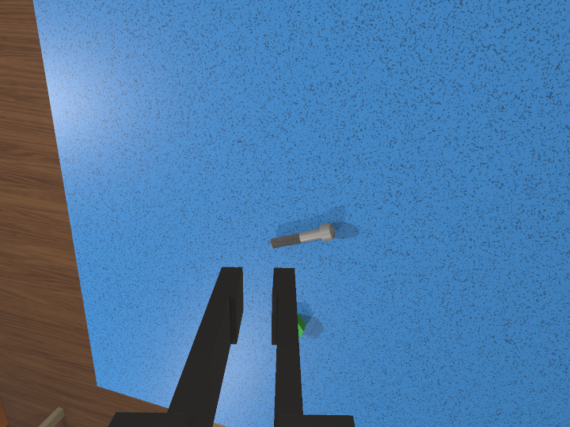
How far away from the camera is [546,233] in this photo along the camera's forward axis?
0.23 meters

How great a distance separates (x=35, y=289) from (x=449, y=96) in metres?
1.83

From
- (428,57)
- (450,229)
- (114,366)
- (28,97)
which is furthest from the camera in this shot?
(28,97)

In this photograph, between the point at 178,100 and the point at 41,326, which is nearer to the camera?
the point at 178,100

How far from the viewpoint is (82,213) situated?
32.5cm

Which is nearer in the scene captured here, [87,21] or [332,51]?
[332,51]

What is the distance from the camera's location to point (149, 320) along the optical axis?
0.35 meters

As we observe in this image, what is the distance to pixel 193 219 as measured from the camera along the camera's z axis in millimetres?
296

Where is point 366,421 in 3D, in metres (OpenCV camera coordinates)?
(0.073, 0.186, 0.324)

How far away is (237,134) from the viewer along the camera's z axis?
26.1cm

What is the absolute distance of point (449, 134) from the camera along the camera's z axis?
0.22m

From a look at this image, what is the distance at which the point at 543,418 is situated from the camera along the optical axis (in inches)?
10.88

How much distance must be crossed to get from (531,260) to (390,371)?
0.14 m

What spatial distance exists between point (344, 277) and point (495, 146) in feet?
0.44

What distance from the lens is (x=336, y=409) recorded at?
0.33 m

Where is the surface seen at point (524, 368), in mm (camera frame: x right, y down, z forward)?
(176, 114, 266)

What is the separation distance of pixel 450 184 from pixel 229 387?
27.6 centimetres
